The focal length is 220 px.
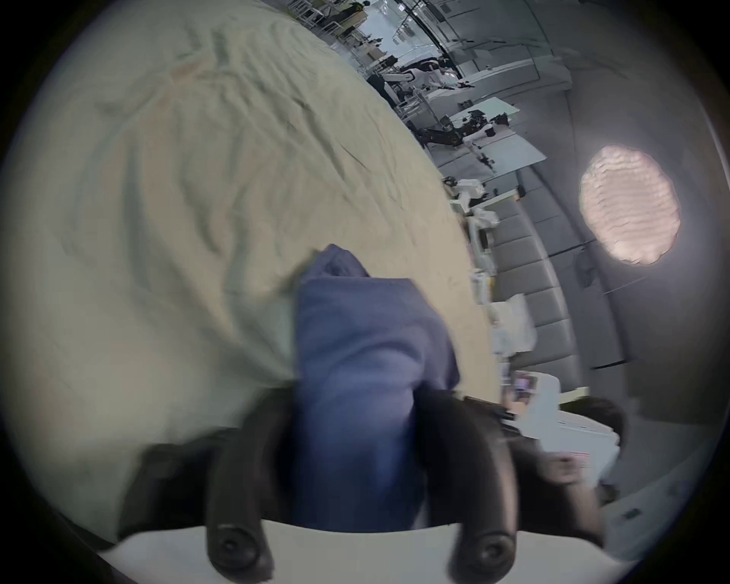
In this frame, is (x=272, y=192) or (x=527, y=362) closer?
(x=272, y=192)

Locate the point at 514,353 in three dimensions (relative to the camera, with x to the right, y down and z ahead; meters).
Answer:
(0.629, 0.255, 0.748)

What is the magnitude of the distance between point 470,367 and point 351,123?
49.6cm

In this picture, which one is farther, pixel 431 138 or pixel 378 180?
pixel 431 138

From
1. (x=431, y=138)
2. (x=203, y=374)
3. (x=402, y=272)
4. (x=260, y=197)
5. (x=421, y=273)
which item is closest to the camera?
(x=203, y=374)

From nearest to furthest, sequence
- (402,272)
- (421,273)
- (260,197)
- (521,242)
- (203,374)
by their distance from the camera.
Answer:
1. (203,374)
2. (260,197)
3. (402,272)
4. (421,273)
5. (521,242)

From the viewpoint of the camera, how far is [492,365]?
1.978 ft

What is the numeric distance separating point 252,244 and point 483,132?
2.88 m

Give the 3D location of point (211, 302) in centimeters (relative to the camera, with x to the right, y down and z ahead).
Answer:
(-7.2, 0.5, 8.4)

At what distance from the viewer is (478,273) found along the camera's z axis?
2.202 feet

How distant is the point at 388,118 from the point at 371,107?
129 millimetres

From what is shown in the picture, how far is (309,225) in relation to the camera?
0.493 ft

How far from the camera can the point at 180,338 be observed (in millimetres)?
68

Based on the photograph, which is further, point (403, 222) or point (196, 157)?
point (403, 222)

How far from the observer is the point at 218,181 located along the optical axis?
0.319ft

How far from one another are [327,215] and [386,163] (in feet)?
0.81

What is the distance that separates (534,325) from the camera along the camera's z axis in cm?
77.3

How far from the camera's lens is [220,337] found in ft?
0.27

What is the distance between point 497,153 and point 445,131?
97.1 centimetres

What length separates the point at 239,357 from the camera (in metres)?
0.09

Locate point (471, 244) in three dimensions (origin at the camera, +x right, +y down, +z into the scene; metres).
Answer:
(0.451, -0.207, 0.834)

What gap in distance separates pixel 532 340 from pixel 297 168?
1022mm

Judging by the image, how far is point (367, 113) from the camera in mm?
374
